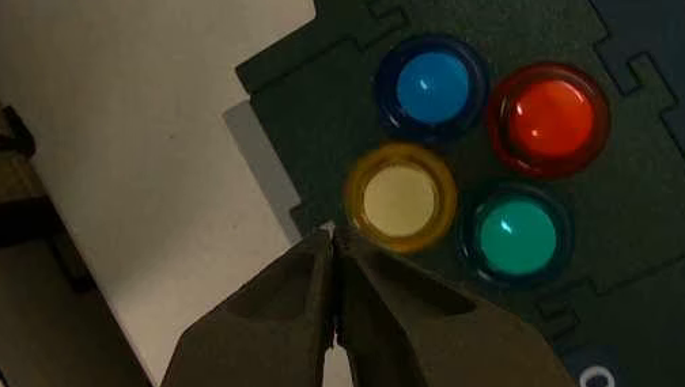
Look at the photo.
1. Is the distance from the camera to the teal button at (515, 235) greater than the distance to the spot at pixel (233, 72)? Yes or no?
no
